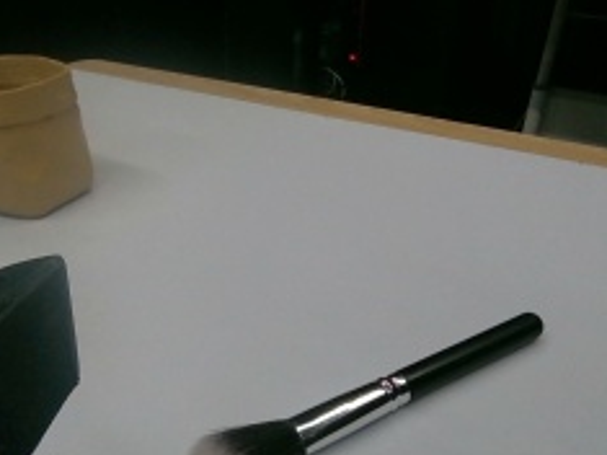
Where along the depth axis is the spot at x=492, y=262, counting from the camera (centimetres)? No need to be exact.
29 cm.
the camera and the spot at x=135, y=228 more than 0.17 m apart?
Yes.
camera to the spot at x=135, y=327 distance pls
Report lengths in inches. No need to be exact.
10 in.
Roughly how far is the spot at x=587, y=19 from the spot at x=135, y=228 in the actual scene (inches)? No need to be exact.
60 in.
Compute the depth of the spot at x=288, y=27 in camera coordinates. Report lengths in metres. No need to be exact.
1.58 m.
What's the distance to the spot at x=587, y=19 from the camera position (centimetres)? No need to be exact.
147 cm.
